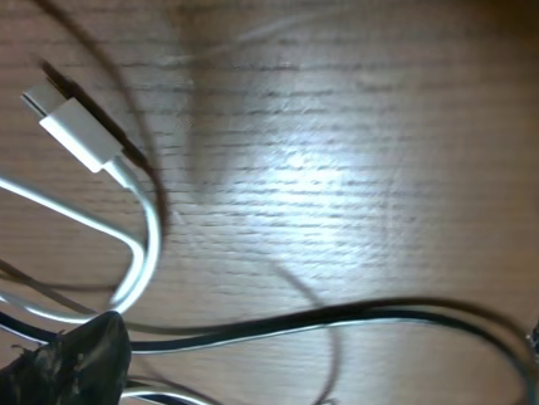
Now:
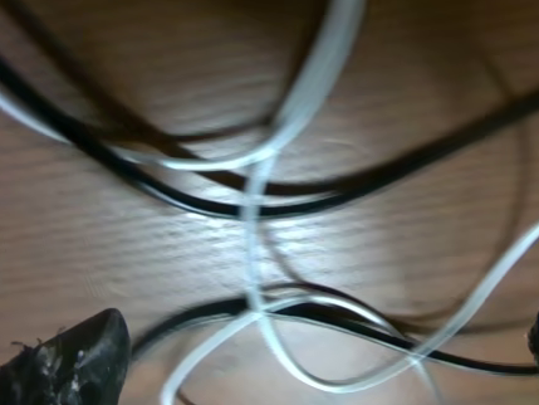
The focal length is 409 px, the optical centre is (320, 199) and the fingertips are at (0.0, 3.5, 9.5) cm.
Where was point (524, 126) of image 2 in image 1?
[335, 327]
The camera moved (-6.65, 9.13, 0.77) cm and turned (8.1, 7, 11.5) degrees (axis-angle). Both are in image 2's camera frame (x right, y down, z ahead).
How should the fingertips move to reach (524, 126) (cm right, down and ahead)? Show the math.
Match in image 1: (335, 327)
Lens distortion: small
Without the rotation = (335, 327) rotated by (-8.1, -7, -11.5) degrees = (317, 393)
Shift in y = 393 − 126 = 267 px
Pixels from centre = 393 − 199 = 194 px
Depth = (focal length × move down − pixels from centre × move ahead) / shift = (409 × 9.13 − 194 × 0.77) / 267 = (3734.17 − 149.38) / 267 = 3584.79 / 267 = 13.4 cm
Right of the camera = (x − centre x) × depth / focal length = (524 − 320) × 13.4 / 409 = 6.7 cm
Down from the camera = (y − centre y) × depth / focal length = (126 − 199) × 13.4 / 409 = -2.4 cm
From the fingertips = (right, down, depth) − fingertips = (6.7, -2.4, 13.4) − (0.0, 3.5, 9.5) = (6.7, -5.9, 3.9) cm
Would the fingertips close on that exact spot? no
